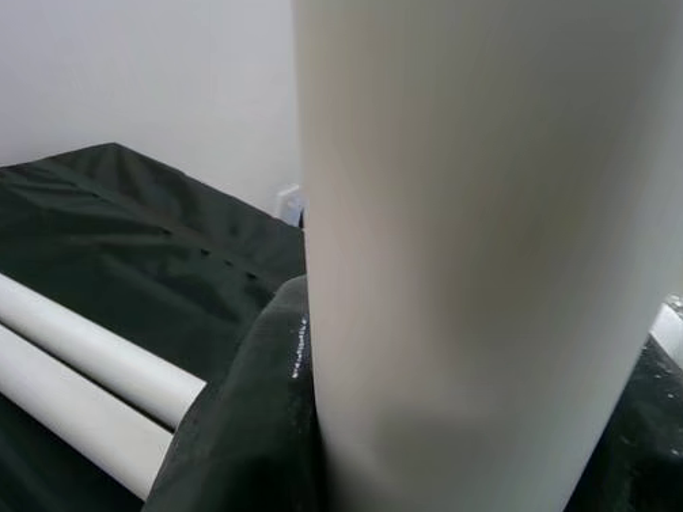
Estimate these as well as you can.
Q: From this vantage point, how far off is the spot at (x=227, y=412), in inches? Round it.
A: 2 inches
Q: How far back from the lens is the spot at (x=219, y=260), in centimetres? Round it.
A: 53 centimetres
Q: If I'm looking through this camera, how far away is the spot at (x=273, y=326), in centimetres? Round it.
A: 7 centimetres
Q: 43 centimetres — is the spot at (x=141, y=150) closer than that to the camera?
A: no
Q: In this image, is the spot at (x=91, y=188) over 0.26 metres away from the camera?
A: yes
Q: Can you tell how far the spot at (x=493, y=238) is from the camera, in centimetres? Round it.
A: 5 centimetres
